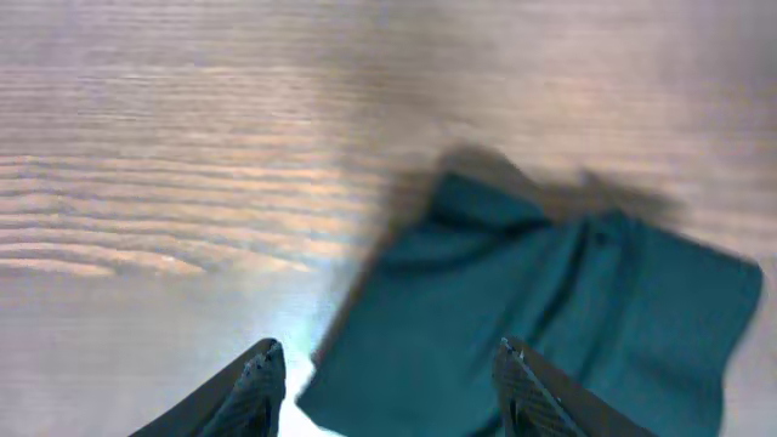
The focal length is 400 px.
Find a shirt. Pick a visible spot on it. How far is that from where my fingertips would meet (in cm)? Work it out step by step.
Where the fingertips would meet: at (388, 358), depth: about 9.5 cm
Shirt: at (548, 302), depth: about 22.7 cm
Ahead = object depth - fingertip depth = 22.7 - 9.5 = 13.2 cm
Right of the fingertips: about 9.1 cm
Down from the fingertips: about 1.5 cm
Distance = sqrt(ahead^2 + right^2 + down^2) = sqrt(13.2^2 + 9.1^2 + 1.5^2) = 16.1 cm
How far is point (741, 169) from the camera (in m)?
0.279
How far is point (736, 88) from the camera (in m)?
0.281
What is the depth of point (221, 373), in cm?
7.2
